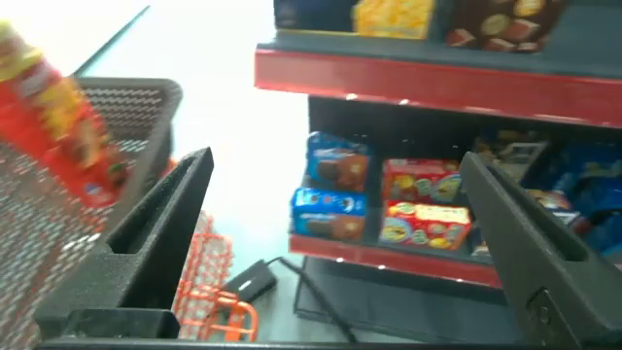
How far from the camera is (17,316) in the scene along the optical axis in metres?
0.300

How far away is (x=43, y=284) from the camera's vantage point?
1.047 ft

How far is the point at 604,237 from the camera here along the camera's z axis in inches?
21.34

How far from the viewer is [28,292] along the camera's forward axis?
1.030 feet

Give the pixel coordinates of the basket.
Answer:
(136, 107)

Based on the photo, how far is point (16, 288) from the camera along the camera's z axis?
0.315m

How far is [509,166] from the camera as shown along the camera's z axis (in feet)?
2.055

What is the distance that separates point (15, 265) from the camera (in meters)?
0.329

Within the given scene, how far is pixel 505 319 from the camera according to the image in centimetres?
94.7
